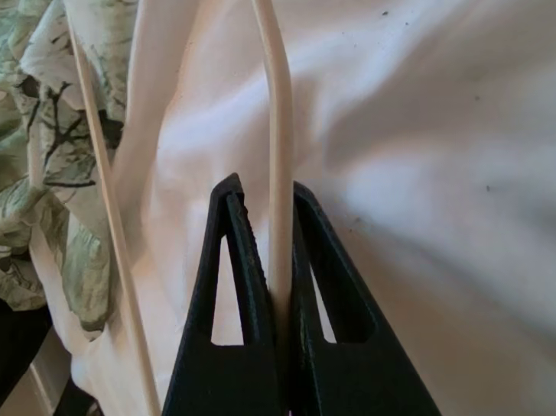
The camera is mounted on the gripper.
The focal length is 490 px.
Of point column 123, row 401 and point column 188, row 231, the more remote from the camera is point column 123, row 401.
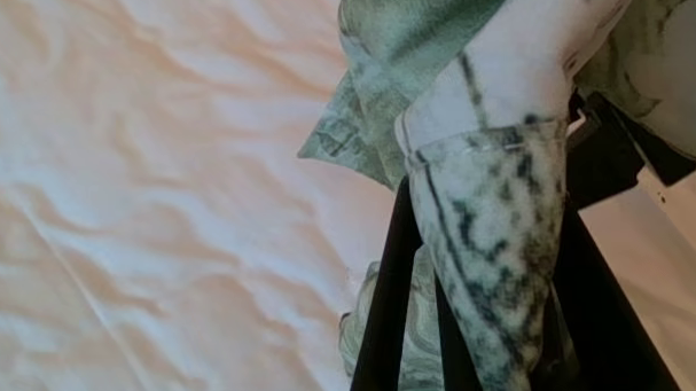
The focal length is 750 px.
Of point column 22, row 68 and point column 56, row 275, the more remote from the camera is point column 22, row 68.
